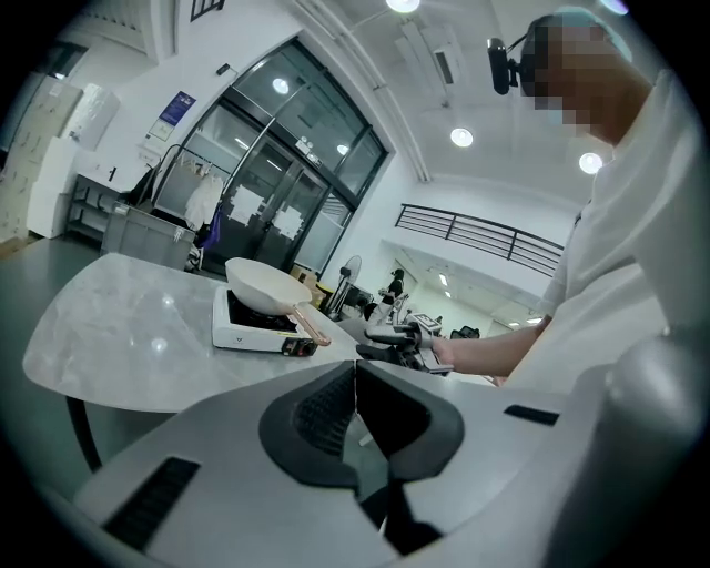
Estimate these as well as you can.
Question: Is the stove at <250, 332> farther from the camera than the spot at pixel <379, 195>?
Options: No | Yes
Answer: No

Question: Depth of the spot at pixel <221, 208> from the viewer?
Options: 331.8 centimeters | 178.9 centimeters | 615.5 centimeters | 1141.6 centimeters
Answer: 178.9 centimeters

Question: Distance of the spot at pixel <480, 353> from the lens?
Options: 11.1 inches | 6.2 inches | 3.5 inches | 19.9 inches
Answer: 11.1 inches

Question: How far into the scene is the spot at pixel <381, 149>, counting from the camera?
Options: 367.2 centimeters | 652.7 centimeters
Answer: 367.2 centimeters

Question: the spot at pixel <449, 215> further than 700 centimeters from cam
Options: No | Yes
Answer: No

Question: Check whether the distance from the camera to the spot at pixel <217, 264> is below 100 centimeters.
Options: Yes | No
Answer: No

